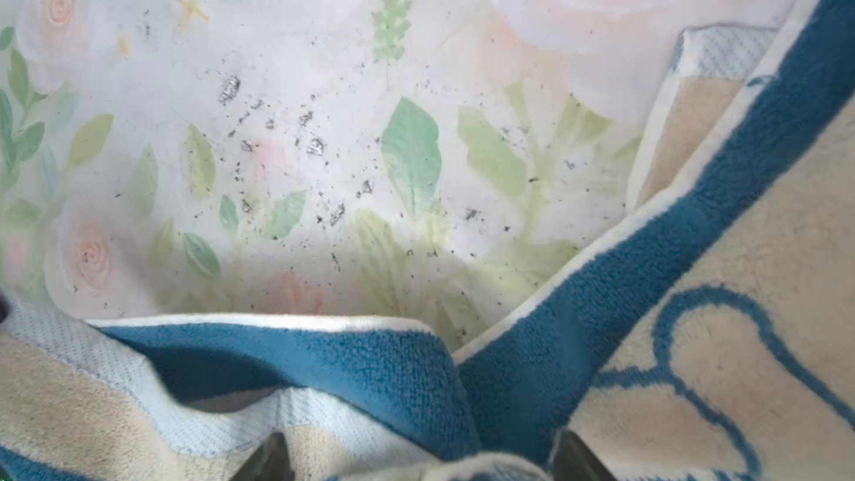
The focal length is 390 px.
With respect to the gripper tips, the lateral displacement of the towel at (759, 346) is 10.3 cm to the right.
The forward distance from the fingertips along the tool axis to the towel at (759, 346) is 2.9 cm.
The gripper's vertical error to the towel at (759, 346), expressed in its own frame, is 0.4 cm up.
